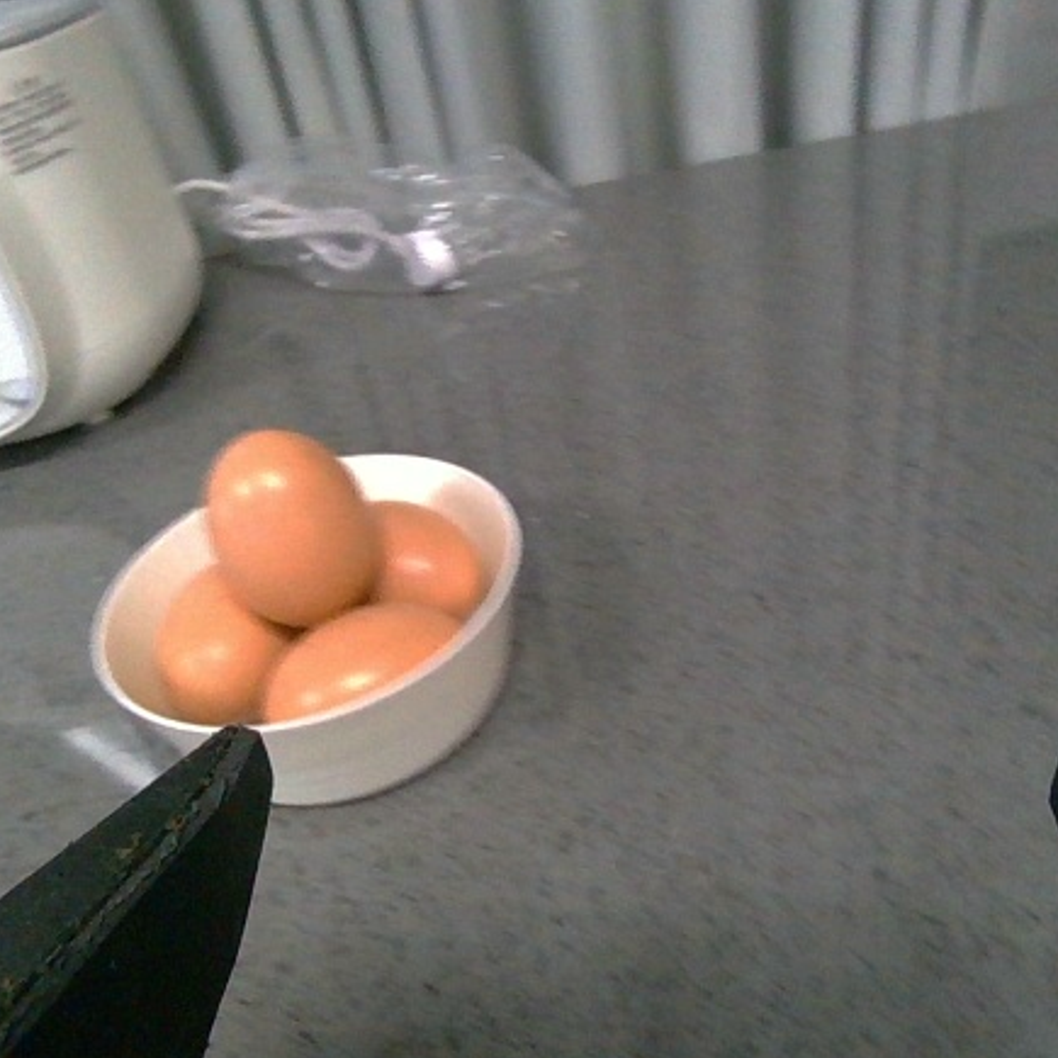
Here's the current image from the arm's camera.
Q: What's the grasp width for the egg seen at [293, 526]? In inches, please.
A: Roughly 1.5 in.
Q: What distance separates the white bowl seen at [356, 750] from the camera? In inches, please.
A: Roughly 9.1 in from the viewpoint.
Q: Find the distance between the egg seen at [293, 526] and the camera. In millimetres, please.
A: About 241 mm from the camera.
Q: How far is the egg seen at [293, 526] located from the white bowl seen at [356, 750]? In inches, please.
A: Straight line: 2.3 in.
